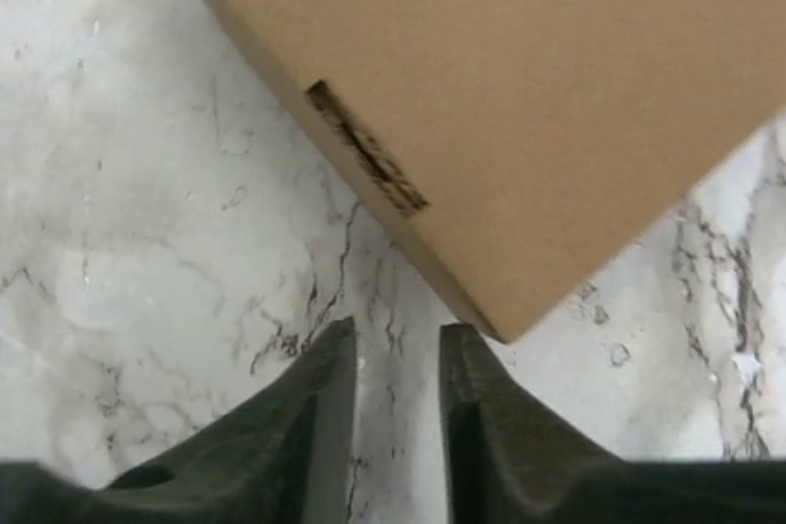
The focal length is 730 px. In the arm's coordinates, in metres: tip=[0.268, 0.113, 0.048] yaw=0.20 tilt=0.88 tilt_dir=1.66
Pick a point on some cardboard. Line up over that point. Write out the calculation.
Cardboard: at (528, 10)
Spot straight below the gripper: (381, 316)
Gap right in the image: about 0.022 m
Gap up in the image: about 0.061 m
Image right, in the arm's axes = (cos(yaw), sin(yaw)) = (cos(0.20), sin(0.20)) = (0.980, 0.199)
Image up, in the arm's axes = (-sin(yaw), cos(yaw)) = (-0.199, 0.980)
Move = gap right * image right + gap up * image up = 0.022 * (0.980, 0.199) + 0.061 * (-0.199, 0.980) = (0.009, 0.064) m
Goal = tip + move = (0.268, 0.113) + (0.009, 0.064) = (0.277, 0.177) m
Length of the move = sqrt(0.009^2 + 0.064^2) = 0.065 m
Lined up to begin with (within 0.02 m)? 0.065 >= 0.02, so no
